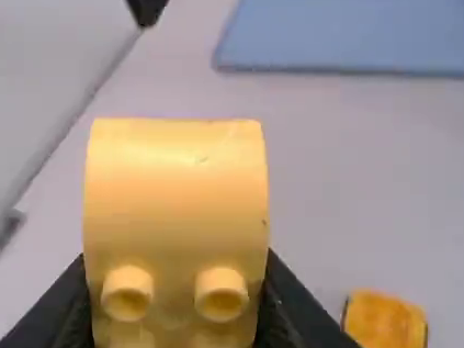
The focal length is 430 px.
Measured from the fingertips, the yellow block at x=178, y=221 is 2.9 cm away.
